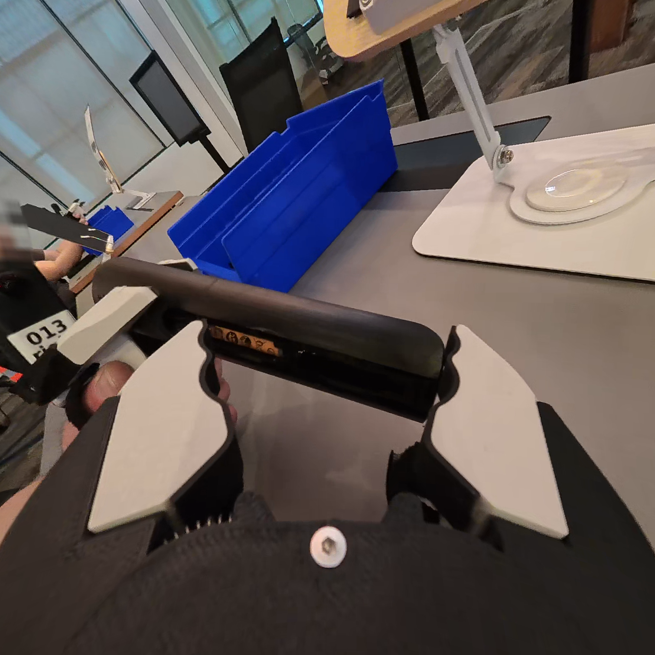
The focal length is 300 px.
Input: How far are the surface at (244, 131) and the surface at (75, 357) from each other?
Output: approx. 1532 mm
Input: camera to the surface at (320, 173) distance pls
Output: approx. 345 mm
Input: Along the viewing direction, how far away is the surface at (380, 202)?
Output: approx. 399 mm
